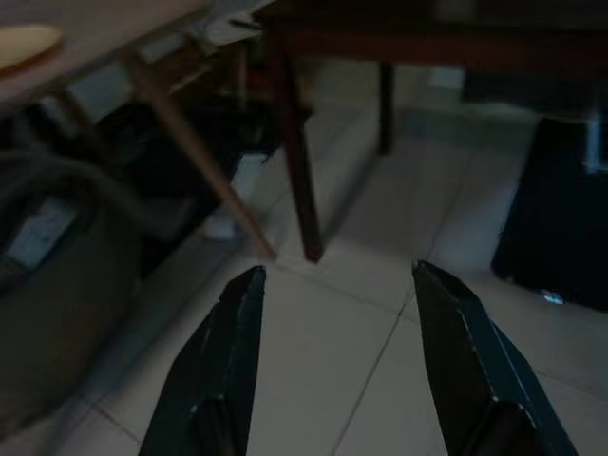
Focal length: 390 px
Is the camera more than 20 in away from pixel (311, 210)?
yes
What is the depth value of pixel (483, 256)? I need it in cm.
roughly 101 cm
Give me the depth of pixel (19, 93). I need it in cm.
roughly 53 cm
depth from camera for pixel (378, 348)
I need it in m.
roughly 0.88 m
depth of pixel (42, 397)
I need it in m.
roughly 0.82 m
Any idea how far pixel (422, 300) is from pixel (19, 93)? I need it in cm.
roughly 63 cm
